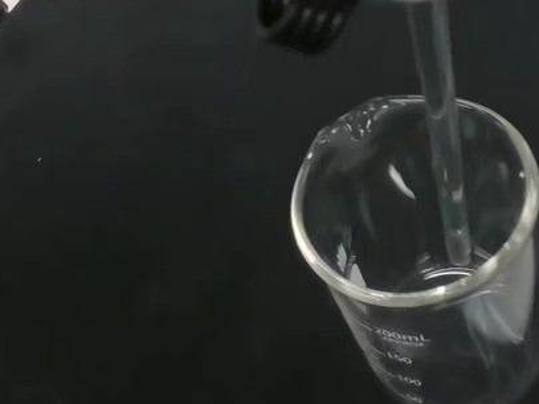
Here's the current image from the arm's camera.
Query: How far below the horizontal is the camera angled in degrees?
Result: 52
